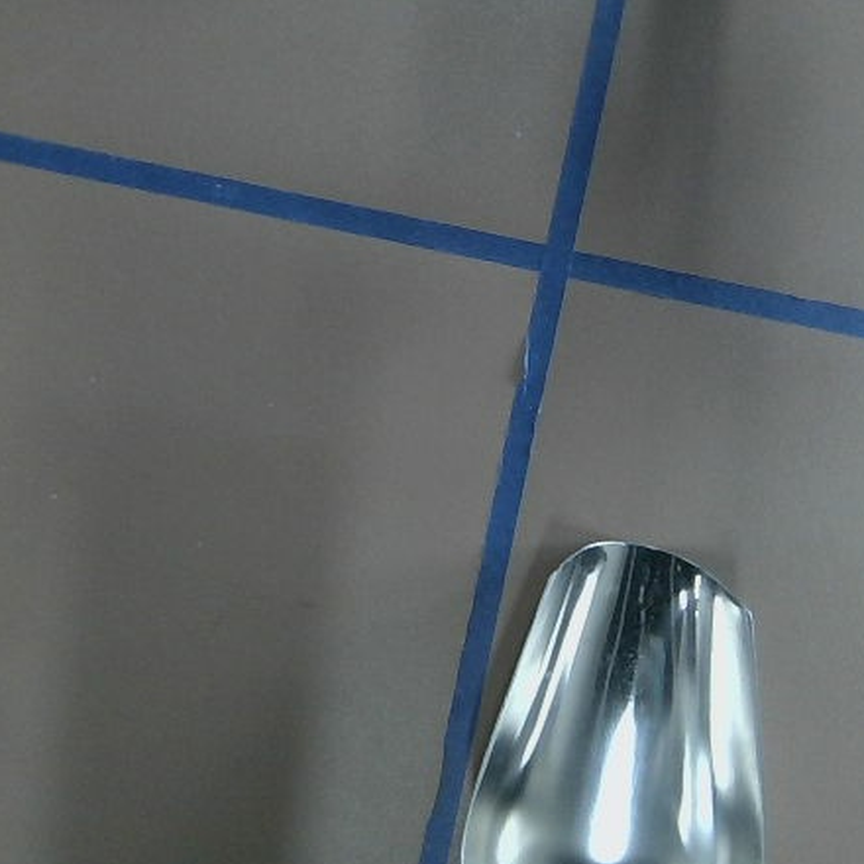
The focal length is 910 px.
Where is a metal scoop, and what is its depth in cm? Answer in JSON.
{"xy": [617, 786], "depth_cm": 30.6}
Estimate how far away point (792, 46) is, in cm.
32.6
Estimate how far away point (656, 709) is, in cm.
31.0
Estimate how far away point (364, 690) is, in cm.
32.4
